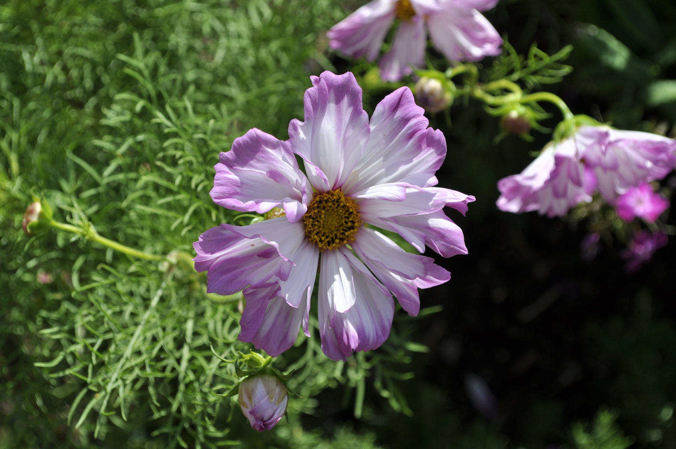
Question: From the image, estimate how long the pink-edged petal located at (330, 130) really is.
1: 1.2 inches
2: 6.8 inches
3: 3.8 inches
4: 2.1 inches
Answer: 1

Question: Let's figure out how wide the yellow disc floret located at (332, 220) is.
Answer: 0.6 inches.

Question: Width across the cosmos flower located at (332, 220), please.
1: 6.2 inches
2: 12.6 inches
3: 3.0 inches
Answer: 3

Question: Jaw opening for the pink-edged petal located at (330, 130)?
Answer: 0.8 inches.

